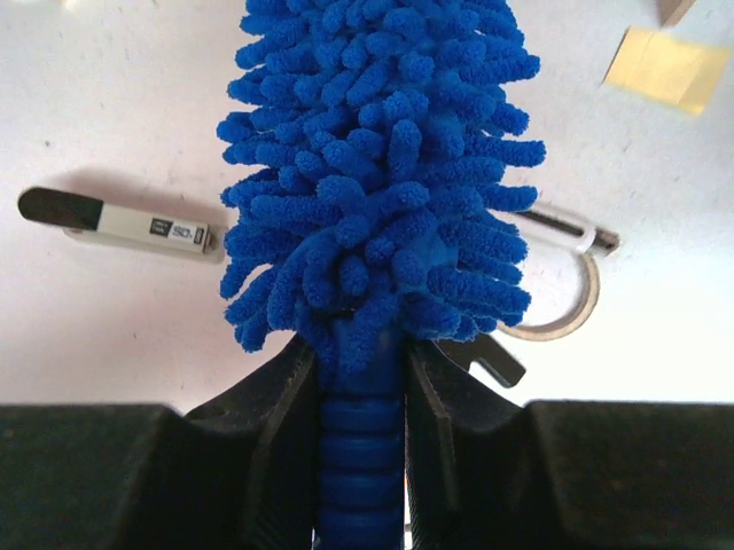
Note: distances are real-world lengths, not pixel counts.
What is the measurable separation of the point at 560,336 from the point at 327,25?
28.5 centimetres

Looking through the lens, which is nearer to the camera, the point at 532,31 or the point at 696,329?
the point at 696,329

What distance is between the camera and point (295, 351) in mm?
113

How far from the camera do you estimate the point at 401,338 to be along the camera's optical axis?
119 millimetres

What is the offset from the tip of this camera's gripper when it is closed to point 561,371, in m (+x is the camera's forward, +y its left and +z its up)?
(0.187, -0.147, -0.055)

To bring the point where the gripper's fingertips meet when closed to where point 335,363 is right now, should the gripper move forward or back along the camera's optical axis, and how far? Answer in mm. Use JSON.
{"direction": "back", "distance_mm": 34}

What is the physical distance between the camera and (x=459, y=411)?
75mm

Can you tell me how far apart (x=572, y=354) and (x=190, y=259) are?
1.029 ft

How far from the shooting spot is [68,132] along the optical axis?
0.411 meters

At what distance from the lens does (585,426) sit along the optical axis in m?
0.034

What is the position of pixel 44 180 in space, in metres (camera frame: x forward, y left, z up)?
(0.407, 0.295, 0.086)

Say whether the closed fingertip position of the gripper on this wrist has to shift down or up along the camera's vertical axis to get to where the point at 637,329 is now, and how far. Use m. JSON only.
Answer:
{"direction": "down", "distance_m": 0.023}

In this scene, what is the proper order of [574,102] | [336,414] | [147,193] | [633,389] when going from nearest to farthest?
1. [336,414]
2. [633,389]
3. [574,102]
4. [147,193]

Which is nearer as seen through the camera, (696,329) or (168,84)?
(696,329)

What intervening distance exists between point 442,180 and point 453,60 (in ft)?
0.109

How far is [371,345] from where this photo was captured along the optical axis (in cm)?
11.2

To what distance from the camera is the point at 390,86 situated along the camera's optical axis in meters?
0.121

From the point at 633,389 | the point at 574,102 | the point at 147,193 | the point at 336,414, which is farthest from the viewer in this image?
the point at 147,193

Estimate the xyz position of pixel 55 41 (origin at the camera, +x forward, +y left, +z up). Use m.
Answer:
(0.427, 0.299, 0.223)

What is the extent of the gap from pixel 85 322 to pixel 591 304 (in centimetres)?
41.2

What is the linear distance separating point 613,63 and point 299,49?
0.340 meters

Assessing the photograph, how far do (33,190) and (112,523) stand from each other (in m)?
0.396

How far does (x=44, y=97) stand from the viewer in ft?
1.377

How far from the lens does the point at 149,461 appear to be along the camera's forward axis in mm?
32

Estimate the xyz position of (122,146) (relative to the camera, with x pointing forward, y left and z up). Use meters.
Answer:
(0.403, 0.221, 0.116)

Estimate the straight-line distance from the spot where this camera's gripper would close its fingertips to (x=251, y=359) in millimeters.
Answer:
237
